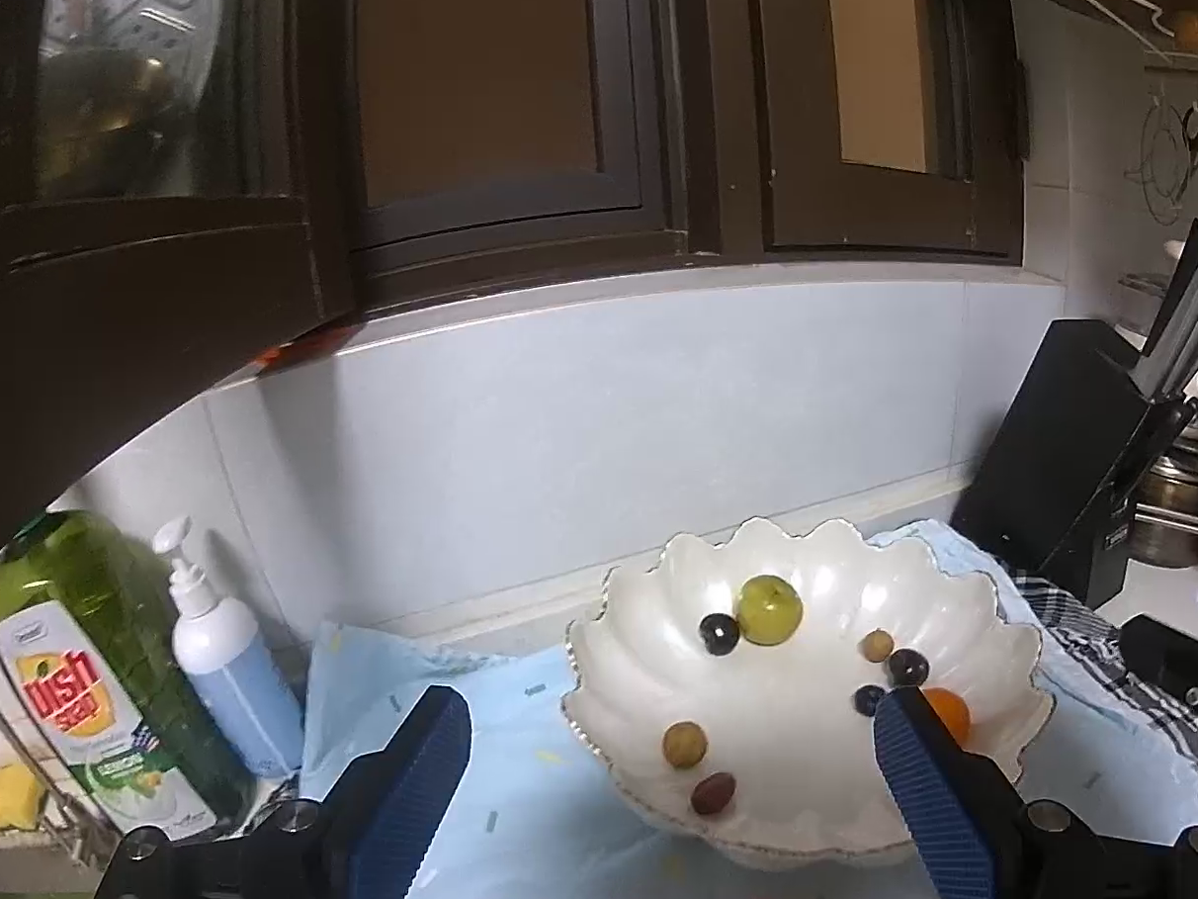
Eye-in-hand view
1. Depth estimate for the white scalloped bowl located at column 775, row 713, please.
about 37.0 cm
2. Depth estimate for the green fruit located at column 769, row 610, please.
about 40.4 cm
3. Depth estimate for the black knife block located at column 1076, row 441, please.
about 39.0 cm
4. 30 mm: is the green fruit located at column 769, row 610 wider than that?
yes
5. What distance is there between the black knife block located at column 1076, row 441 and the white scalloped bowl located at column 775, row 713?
about 30.8 cm
